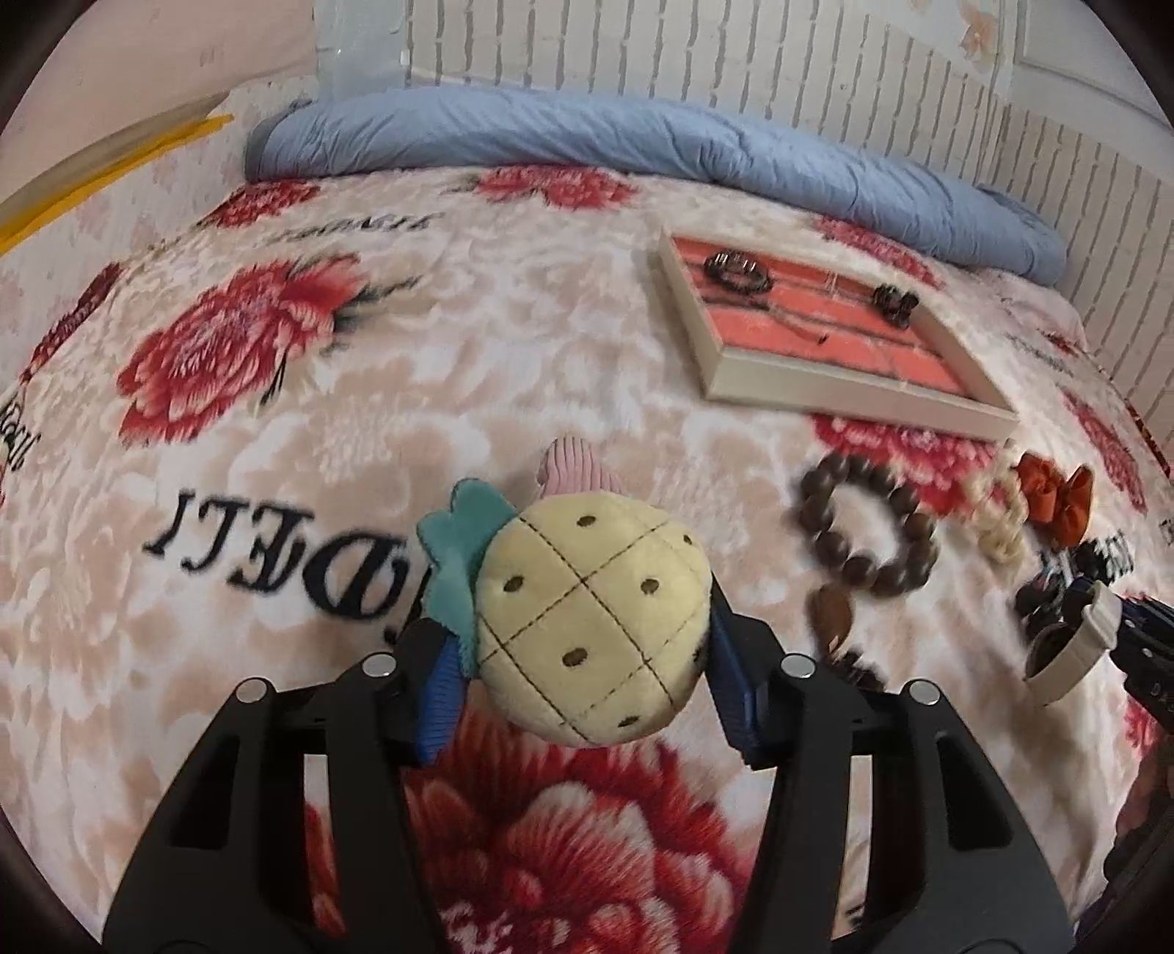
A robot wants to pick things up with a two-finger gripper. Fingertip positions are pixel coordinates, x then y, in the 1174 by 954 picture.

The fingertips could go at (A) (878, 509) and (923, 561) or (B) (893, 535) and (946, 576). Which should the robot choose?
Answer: B

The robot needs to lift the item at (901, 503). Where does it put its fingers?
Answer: [[893, 541], [938, 592]]

